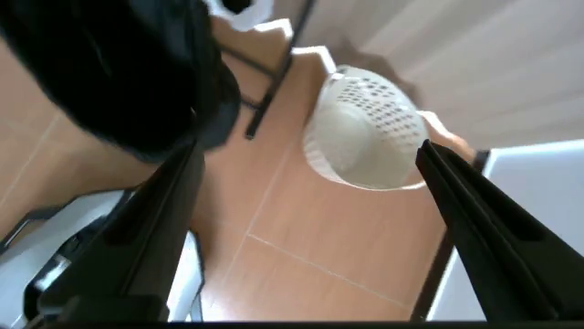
quick check: the point at (411, 111) or the point at (338, 235) closer to cam?
[1] the point at (338, 235) [2] the point at (411, 111)
Answer:
[2]
Give me the depth of the point at (442, 101).
[1] 0.644 m [2] 1.210 m
Answer:
[2]
depth from camera for the point at (548, 212)
[1] 0.553 m [2] 1.022 m
Answer:
[2]
Tell me how far into the scene the point at (550, 104) sits, measured from the camera.
[1] 0.928 m [2] 0.558 m
Answer:
[1]
How far from the camera would you say the point at (254, 133) is?
[1] 1.215 m [2] 0.306 m [3] 2.420 m [4] 0.610 m
Answer:
[1]
how far away is the point at (340, 36) from the camera in this shot
[1] 0.568 m [2] 0.804 m [3] 1.136 m
Answer:
[3]
Not the pixel distance, the real one: how far is the point at (338, 235) from the point at (442, 101)?
[1] 0.158 m [2] 0.333 m [3] 0.700 m
Answer:
[3]
